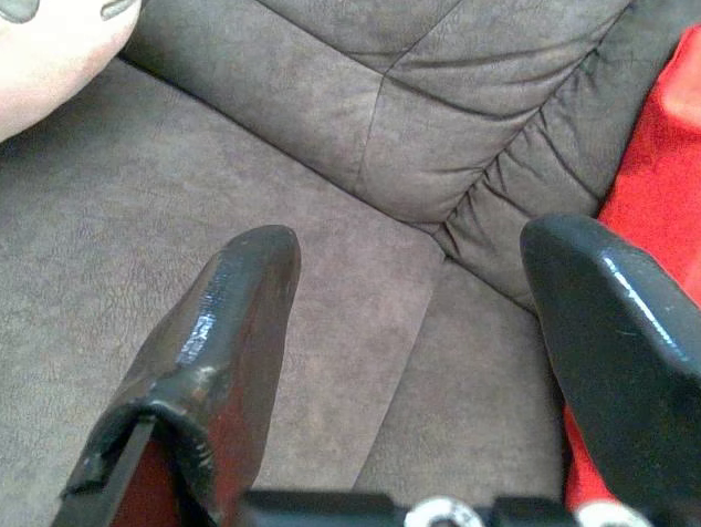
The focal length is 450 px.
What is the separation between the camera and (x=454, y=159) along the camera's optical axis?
458 millimetres

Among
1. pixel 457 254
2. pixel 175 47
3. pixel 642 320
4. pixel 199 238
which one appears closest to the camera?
pixel 642 320

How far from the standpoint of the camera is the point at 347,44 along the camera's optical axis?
414 millimetres

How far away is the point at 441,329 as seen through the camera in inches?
17.89

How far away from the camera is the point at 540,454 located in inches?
15.61

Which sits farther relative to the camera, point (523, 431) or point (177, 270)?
point (523, 431)

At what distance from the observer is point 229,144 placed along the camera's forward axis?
18.07 inches

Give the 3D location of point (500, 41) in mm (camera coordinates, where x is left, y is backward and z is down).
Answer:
(-134, -392, -198)

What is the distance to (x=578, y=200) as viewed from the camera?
43.4 centimetres

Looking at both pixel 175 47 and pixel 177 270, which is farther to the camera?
pixel 175 47

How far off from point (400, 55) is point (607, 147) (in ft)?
0.687

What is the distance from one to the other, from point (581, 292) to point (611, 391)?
0.016 meters

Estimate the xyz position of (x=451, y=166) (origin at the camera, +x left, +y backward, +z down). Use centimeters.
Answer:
(-10.6, -46.2, -10.2)

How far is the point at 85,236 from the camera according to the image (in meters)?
0.344

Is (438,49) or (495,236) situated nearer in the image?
(438,49)

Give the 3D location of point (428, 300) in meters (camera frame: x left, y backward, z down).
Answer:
(-0.083, -0.474, 0.038)

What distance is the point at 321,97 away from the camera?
1.440 ft

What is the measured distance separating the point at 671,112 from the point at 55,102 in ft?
1.569

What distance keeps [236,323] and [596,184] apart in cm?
44.8

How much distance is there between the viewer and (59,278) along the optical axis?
322mm

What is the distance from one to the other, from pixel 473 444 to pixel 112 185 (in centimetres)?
38.2

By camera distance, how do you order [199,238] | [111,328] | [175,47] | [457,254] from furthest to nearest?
[457,254], [175,47], [199,238], [111,328]

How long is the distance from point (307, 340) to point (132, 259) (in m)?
0.154
